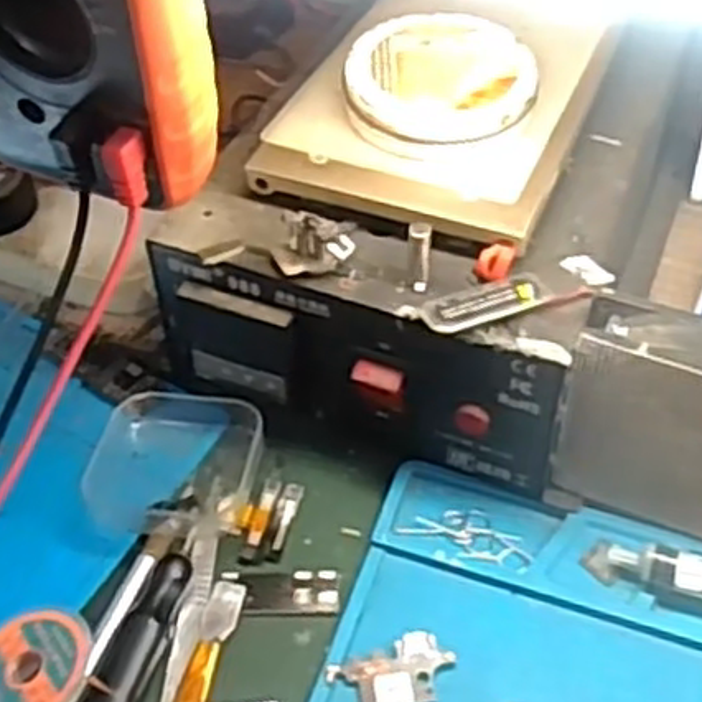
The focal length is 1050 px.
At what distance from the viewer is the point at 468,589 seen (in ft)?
1.280

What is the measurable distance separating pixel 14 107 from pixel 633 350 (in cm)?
21.8

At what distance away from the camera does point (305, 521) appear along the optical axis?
414 mm

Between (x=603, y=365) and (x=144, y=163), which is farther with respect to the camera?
(x=603, y=365)

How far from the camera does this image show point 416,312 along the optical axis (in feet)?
1.203

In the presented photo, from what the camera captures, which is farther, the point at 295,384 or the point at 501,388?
the point at 295,384

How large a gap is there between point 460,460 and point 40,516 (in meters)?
0.165

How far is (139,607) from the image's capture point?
1.243 feet

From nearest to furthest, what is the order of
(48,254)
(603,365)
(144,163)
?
(144,163) → (603,365) → (48,254)

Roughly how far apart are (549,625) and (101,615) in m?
0.157

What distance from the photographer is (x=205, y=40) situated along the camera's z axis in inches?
12.05

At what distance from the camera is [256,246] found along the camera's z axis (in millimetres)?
388

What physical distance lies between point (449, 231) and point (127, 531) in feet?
0.548

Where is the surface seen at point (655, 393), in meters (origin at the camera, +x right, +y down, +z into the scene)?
(0.100, 0.013, 0.357)

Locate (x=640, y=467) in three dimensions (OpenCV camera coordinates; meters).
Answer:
(0.102, 0.040, 0.387)

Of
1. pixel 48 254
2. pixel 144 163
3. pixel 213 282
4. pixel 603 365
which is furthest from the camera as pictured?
pixel 48 254

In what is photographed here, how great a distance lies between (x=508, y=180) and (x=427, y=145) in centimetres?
3.3

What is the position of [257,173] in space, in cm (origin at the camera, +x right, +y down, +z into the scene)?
(-3.6, -6.9, 40.1)

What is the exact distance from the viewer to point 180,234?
0.401m

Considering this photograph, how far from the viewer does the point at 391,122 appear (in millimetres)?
387

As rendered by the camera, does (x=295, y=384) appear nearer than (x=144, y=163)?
No

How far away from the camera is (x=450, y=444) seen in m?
0.410
